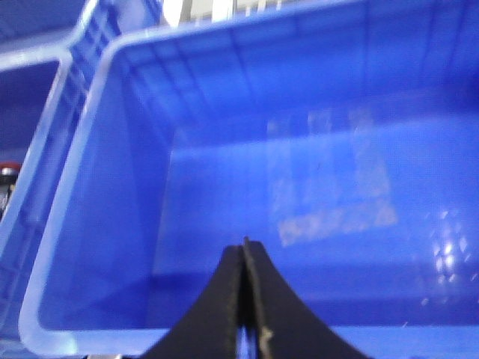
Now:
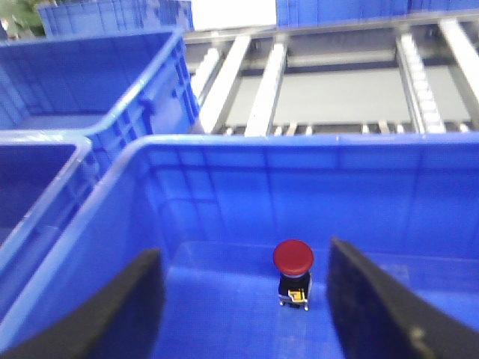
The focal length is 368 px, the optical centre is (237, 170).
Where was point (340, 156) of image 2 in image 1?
[299, 23]
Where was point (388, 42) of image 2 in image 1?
out of view
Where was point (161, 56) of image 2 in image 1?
out of view
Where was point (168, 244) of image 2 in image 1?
[164, 134]
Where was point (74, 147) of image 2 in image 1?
[57, 62]
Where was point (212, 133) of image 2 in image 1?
[180, 24]
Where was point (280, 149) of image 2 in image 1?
[244, 27]
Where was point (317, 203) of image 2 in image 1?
[285, 70]
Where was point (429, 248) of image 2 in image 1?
[386, 90]
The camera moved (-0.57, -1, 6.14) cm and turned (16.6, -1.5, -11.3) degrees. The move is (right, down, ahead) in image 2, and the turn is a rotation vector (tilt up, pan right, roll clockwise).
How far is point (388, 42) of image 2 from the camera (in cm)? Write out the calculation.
Match in image 1: out of view, so can't triangulate
Estimated depth ≈ 92.7 cm
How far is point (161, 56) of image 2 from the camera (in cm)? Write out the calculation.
Match in image 1: out of view, so can't triangulate
Estimated depth ≈ 56.6 cm
